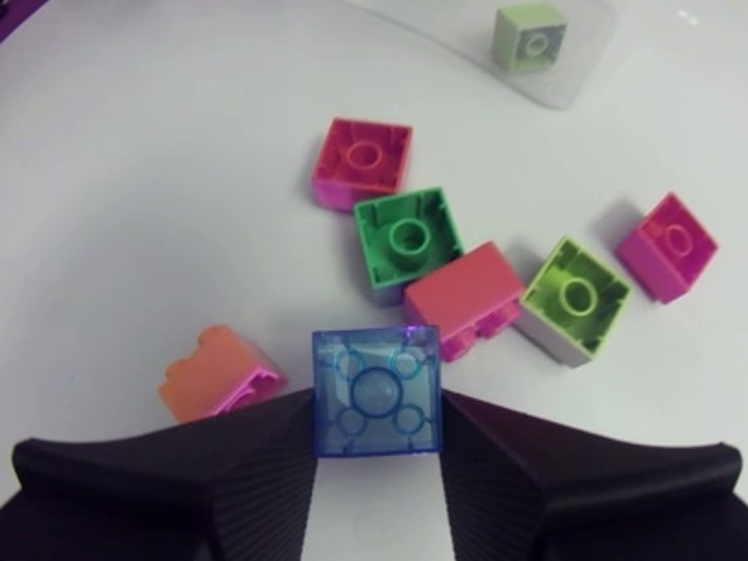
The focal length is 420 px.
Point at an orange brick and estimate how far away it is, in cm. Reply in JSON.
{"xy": [218, 370], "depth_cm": 11.5}
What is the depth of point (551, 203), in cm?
16.4
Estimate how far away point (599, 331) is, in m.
0.12
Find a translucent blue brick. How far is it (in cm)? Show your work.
Pixel: (379, 373)
Edges: (376, 329), (379, 457)
Size in pixels = √((379 - 376)² + (457 - 329)²) = 128 px
True size ≈ 3.1 cm
Depth = focal length · true size / size in pixels = 420 · 3.1 / 128 = 10.2 cm
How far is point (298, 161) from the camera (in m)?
0.17
